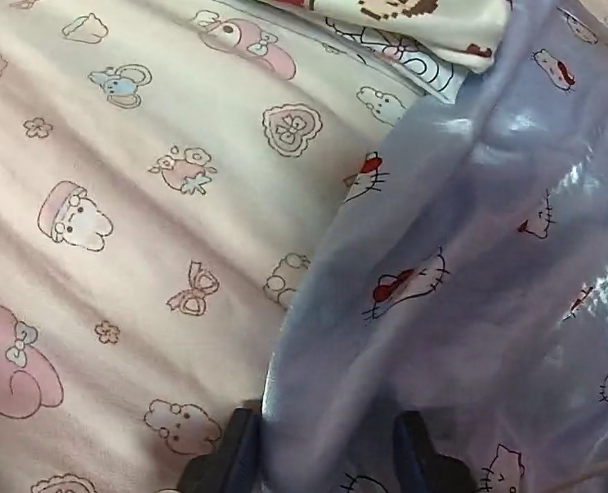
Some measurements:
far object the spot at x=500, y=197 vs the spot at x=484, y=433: The spot at x=500, y=197
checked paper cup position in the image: Not in this picture
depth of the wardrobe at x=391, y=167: No wardrobe in view
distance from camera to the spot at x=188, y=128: 12.6 cm
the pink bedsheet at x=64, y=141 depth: 11.3 cm
